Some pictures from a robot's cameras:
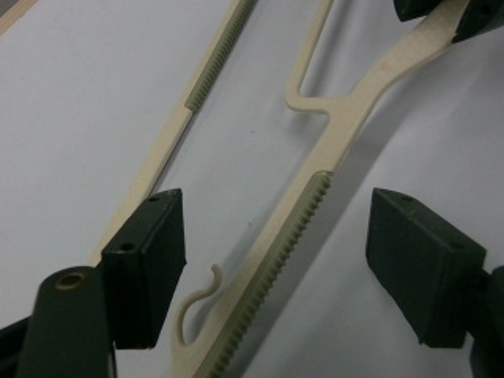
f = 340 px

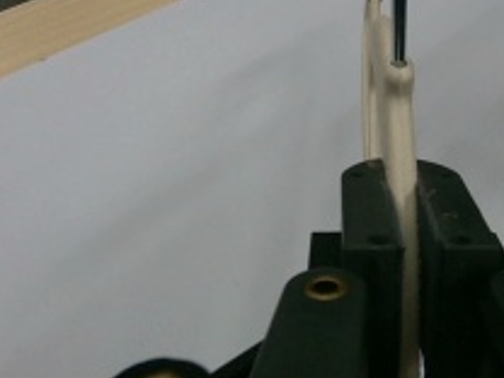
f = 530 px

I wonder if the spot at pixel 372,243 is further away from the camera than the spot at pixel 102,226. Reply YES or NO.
NO
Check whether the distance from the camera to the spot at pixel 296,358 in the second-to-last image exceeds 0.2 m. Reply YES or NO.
NO
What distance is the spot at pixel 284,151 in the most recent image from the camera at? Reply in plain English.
It's 0.329 m away.
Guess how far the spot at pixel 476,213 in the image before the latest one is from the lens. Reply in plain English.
Around 0.104 m.
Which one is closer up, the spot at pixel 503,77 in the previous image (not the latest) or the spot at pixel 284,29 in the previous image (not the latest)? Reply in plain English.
It's the spot at pixel 503,77 in the previous image (not the latest).
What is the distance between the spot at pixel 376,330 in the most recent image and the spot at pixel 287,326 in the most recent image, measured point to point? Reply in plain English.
It's about 0.020 m.
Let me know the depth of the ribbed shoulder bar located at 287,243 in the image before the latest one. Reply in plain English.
About 0.116 m from the camera.
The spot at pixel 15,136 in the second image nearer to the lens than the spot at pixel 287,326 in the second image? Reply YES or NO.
NO
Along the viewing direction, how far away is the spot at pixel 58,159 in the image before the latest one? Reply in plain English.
Maybe 0.174 m.
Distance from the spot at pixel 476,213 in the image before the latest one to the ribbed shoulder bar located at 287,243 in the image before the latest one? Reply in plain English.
It comes to 0.059 m.
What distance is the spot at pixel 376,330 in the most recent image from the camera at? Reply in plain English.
0.078 m.
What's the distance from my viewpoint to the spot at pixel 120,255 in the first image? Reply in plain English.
0.067 m, roughly.
